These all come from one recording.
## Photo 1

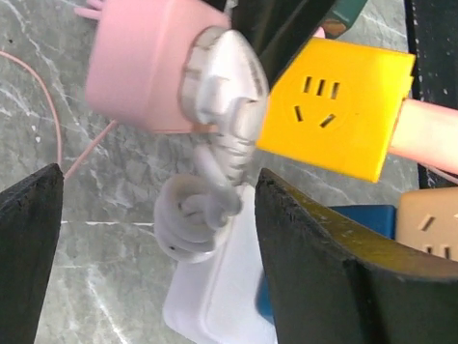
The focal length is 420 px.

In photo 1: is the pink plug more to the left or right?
left
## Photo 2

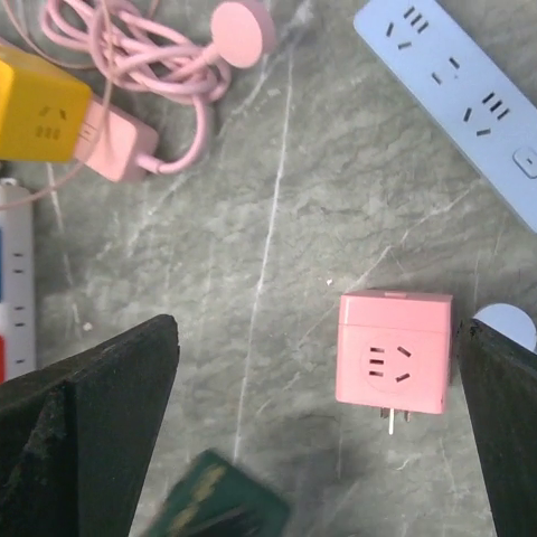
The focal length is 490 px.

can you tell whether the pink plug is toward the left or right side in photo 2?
right
